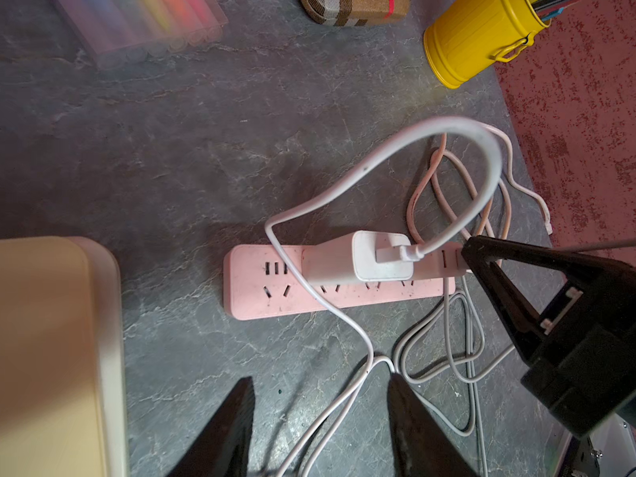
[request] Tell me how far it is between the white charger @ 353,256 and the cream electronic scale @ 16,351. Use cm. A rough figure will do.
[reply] Around 15 centimetres.
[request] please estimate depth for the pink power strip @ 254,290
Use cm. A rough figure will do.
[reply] Around 17 centimetres.
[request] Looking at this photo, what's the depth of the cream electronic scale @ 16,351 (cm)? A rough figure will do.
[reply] Around 11 centimetres.
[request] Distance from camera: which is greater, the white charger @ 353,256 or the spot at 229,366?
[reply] The spot at 229,366.
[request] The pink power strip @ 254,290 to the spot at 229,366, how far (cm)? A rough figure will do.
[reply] Around 5 centimetres.
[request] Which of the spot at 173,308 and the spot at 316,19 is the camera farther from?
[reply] The spot at 316,19.
